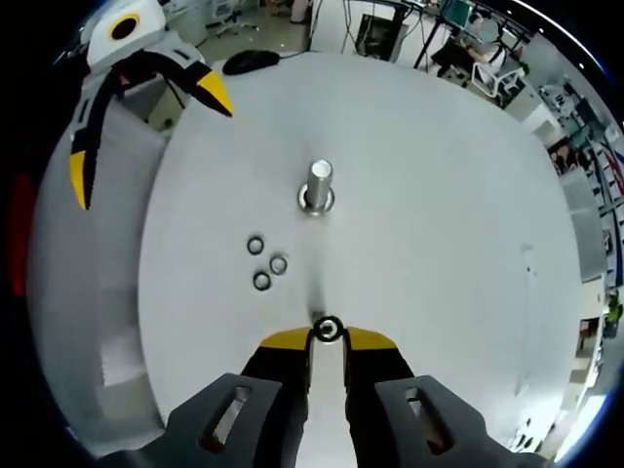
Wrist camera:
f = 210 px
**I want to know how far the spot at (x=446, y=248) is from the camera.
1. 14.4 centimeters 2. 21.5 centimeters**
2

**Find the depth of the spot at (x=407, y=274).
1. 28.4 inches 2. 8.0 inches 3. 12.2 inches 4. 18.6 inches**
2

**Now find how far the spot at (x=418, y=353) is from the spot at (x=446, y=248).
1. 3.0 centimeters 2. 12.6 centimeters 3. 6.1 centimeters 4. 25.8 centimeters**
2

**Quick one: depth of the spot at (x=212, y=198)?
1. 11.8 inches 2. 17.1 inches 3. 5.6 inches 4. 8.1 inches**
4

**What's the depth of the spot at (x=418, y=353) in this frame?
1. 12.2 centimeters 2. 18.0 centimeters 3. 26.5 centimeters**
2

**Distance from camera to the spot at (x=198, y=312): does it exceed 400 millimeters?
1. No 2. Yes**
1

